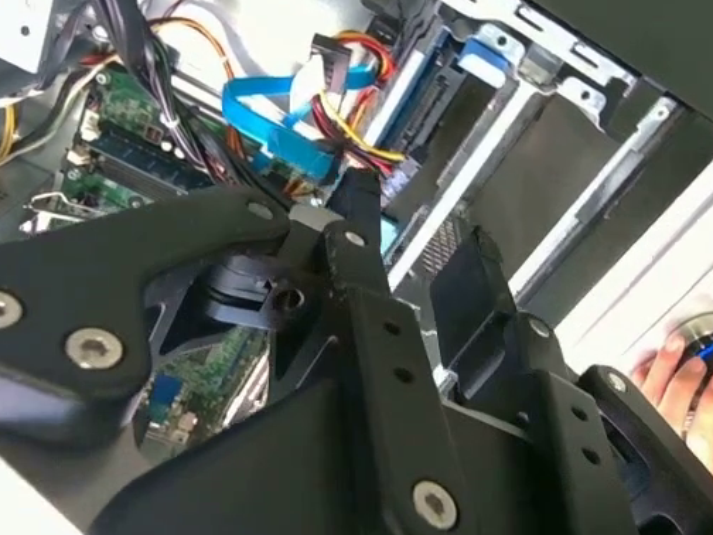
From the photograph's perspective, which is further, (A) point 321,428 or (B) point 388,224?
(B) point 388,224

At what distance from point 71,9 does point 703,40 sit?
260mm

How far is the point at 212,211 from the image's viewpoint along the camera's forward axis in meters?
0.100

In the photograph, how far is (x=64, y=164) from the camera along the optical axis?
38.3cm

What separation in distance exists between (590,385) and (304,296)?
0.202 feet

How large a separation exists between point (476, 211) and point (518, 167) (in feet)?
0.155

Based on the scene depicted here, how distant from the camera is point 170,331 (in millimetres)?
102

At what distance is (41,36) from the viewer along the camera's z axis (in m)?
0.192

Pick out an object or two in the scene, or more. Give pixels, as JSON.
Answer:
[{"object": "blue cable", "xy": [269, 123]}]

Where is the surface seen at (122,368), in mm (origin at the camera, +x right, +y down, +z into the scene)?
(-27, 12, 65)

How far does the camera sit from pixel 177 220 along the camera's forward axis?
9.4 cm

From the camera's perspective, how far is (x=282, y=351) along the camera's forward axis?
0.358 feet

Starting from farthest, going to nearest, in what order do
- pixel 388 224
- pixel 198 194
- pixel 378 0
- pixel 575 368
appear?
pixel 575 368, pixel 388 224, pixel 378 0, pixel 198 194

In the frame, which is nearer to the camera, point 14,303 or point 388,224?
point 14,303

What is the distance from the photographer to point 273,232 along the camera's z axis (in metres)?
0.108

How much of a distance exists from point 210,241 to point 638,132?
0.529 feet

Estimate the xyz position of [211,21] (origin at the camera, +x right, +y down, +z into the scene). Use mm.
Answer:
(-87, -147, 336)

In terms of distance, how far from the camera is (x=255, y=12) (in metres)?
0.332
